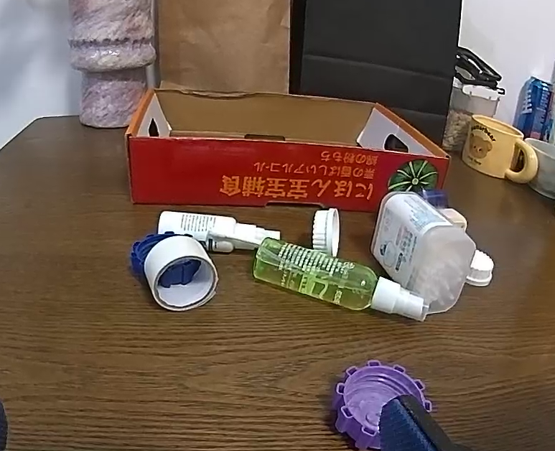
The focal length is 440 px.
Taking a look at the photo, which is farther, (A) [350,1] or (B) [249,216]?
(A) [350,1]

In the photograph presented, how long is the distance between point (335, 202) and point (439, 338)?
18.9cm

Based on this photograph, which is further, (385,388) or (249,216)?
(249,216)

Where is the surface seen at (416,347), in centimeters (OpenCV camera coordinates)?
(9.8, 8.0, 28.6)

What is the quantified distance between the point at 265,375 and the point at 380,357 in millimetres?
78

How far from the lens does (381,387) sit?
23.2 cm

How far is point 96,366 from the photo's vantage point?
23.3 cm

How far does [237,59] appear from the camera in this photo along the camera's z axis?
639 mm

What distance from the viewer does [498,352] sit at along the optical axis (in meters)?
0.29

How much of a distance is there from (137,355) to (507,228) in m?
0.44

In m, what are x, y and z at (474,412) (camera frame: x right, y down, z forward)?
(0.128, 0.110, 0.239)

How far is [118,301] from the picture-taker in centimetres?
28.5

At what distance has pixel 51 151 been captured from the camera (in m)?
0.53

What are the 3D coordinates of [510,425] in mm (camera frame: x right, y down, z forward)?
(153, 118, 231)

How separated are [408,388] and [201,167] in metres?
0.27

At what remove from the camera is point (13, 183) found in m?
0.43

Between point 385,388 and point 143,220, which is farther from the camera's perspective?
point 143,220

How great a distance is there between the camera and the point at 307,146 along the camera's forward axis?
407 millimetres

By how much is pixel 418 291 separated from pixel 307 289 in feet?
0.27

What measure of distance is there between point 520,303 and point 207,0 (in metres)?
0.57

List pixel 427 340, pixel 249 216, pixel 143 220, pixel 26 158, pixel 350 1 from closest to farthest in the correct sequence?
pixel 427 340, pixel 143 220, pixel 249 216, pixel 26 158, pixel 350 1

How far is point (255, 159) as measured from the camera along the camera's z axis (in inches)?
15.97

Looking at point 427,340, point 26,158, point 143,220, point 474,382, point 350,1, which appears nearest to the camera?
point 474,382
